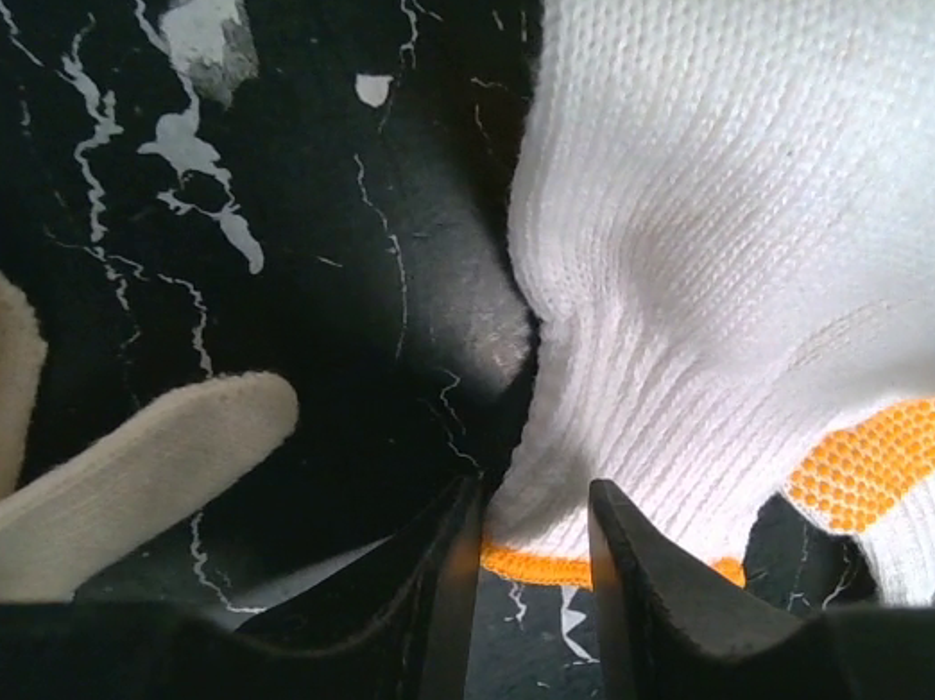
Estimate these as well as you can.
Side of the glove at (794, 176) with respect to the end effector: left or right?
Right
